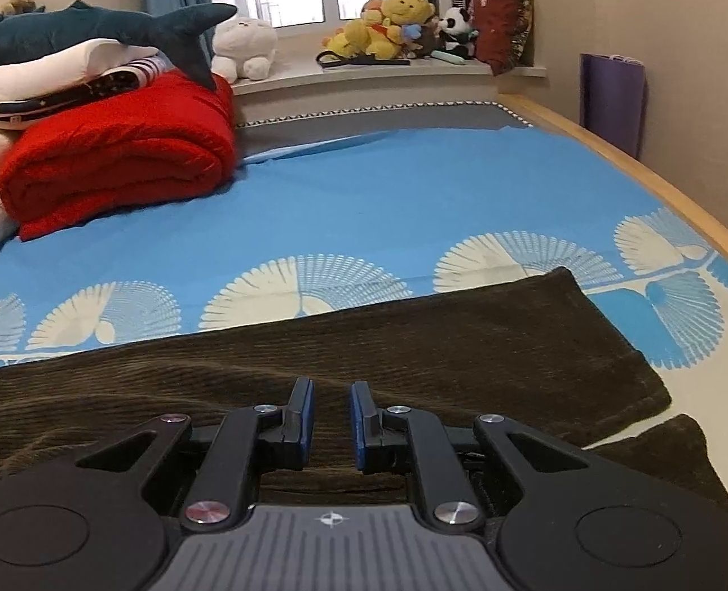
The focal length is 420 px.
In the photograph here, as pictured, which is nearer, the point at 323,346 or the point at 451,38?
the point at 323,346

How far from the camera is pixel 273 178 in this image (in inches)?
33.70

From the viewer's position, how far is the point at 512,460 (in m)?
0.07

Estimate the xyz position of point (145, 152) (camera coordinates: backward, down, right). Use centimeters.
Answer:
(-71.0, -27.9, -42.1)

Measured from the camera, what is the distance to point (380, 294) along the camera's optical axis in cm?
52.8

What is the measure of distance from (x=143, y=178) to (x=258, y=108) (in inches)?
22.72

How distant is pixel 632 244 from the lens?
0.57 meters

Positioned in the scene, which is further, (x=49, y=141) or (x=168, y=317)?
(x=49, y=141)

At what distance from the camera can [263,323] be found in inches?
18.66

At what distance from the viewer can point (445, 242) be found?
0.61m

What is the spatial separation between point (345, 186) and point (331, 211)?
0.11 meters

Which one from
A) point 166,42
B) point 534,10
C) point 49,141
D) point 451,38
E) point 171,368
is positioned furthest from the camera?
point 451,38

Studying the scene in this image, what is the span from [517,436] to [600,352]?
387 mm

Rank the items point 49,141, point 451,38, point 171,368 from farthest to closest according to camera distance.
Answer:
point 451,38 > point 49,141 > point 171,368

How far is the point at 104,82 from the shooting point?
711 mm

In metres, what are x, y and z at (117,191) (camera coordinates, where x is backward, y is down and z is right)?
(-0.768, -0.221, -0.520)

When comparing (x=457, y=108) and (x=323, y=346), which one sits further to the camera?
(x=457, y=108)

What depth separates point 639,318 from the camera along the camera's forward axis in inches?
17.71

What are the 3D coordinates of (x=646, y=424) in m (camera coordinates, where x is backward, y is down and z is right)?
(-0.334, 0.126, 0.281)

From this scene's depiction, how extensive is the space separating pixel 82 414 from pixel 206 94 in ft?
2.58

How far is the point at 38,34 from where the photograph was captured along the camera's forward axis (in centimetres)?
66.3

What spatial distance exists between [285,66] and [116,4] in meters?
0.76

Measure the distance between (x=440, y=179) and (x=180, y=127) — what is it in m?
0.52
